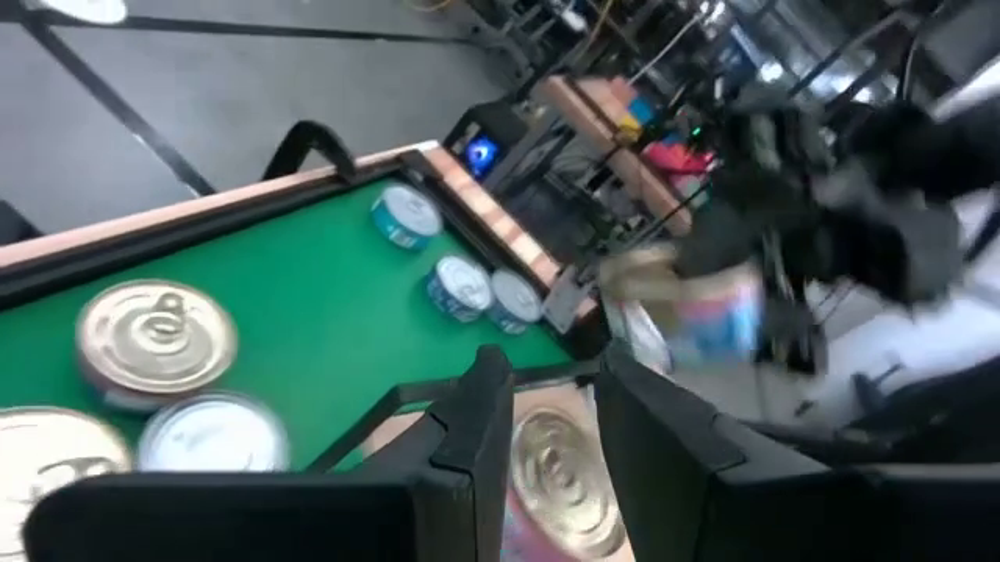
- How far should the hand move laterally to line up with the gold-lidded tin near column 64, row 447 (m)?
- Left by 0.240 meters
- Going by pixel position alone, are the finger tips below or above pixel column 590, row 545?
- Above
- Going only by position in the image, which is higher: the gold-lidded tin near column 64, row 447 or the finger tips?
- The finger tips
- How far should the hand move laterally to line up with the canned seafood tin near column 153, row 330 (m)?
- Left by 0.243 meters
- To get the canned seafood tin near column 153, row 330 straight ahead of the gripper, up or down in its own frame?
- Down
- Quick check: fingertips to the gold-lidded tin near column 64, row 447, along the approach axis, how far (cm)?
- 11.9 centimeters
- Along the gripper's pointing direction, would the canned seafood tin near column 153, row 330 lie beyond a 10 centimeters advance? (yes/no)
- Yes
